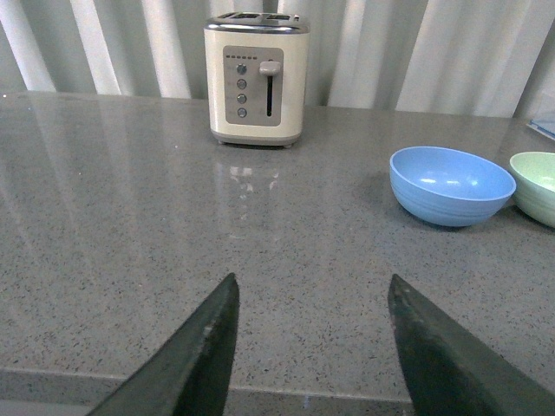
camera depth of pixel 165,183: 0.459 m
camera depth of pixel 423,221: 0.401 m
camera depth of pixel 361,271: 0.326 m
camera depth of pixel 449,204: 0.346 m
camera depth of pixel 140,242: 0.352 m
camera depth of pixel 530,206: 0.395 m
